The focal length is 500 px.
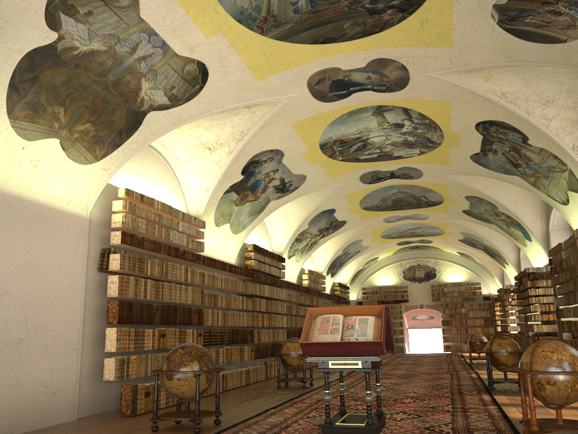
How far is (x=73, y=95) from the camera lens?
8969 millimetres

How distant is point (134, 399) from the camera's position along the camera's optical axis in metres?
10.00

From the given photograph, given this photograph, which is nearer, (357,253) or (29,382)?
(29,382)

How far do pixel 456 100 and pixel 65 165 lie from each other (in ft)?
30.0

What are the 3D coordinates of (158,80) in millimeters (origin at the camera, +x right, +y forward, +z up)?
(-2609, 9994, 2922)

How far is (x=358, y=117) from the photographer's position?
14.2 metres

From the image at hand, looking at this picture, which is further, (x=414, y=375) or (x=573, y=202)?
(x=414, y=375)

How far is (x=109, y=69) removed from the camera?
908 centimetres

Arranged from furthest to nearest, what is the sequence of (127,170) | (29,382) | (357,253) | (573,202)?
(357,253) > (573,202) > (127,170) > (29,382)

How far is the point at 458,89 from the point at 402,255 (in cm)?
2721

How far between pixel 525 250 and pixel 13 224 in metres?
20.5

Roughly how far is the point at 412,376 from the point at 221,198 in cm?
903

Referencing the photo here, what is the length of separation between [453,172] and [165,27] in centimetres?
1247

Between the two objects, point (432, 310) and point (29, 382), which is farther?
point (432, 310)

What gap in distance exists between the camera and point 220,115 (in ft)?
41.1

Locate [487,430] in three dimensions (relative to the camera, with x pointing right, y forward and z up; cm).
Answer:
(310, 779, -316)

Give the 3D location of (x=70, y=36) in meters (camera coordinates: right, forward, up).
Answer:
(-3.54, 8.09, 3.08)

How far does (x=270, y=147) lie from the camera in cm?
1462

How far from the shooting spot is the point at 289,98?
1246 centimetres

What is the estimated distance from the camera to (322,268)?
29645 mm

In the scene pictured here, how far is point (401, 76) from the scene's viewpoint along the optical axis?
11808mm

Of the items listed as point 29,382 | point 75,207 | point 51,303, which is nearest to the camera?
point 29,382

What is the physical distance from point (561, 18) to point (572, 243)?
260 inches
